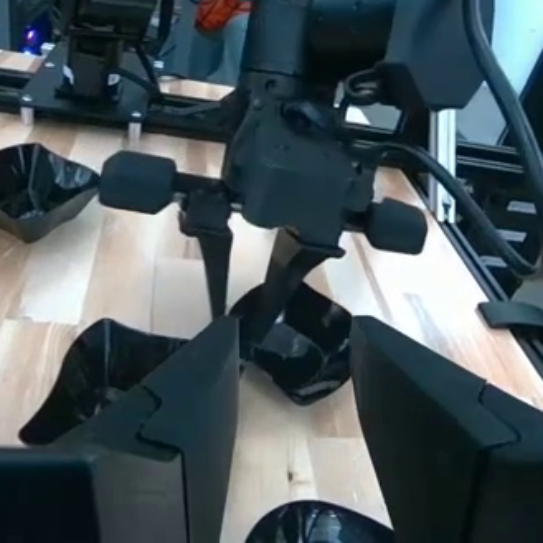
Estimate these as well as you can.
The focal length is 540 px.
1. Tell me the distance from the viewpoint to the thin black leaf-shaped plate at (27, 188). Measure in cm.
41
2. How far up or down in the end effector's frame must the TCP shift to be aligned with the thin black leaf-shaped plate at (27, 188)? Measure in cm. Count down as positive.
4
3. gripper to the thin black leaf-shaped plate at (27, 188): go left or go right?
left
